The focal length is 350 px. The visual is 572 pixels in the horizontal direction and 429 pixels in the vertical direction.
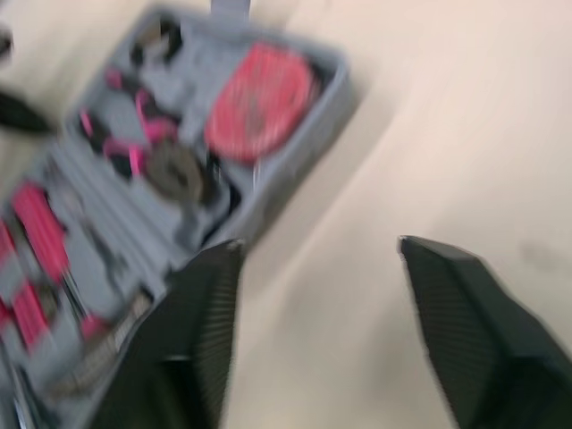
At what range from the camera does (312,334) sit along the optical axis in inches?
5.41

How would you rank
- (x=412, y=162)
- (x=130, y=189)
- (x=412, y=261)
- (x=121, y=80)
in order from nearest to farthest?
(x=412, y=261) < (x=412, y=162) < (x=130, y=189) < (x=121, y=80)

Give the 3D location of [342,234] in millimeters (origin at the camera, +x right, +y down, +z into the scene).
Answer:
(25, 7, 150)

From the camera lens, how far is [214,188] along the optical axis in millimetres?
170

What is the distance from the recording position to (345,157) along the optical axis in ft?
0.531

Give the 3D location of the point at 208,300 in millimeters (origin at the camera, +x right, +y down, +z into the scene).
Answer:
(-15, 16, 67)

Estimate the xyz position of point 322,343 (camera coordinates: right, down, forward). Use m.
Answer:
(0.014, 0.048, 0.133)

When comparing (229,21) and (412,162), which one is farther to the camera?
(229,21)

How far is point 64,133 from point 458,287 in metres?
0.279

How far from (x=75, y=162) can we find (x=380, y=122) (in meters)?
0.200

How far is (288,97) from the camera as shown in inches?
5.97

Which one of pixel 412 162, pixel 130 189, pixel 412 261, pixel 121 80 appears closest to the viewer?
pixel 412 261

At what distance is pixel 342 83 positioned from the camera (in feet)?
0.486

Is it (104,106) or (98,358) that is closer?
(98,358)

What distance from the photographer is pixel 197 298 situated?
0.068 metres

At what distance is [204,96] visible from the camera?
197 millimetres

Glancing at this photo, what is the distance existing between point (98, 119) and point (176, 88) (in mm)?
76

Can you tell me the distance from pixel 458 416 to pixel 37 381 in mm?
217

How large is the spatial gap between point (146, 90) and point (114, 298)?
0.431 feet

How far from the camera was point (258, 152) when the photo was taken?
150 mm

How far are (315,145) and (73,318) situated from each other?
0.529 ft

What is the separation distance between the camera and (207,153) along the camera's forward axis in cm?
17.8

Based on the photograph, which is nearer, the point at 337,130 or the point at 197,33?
the point at 337,130
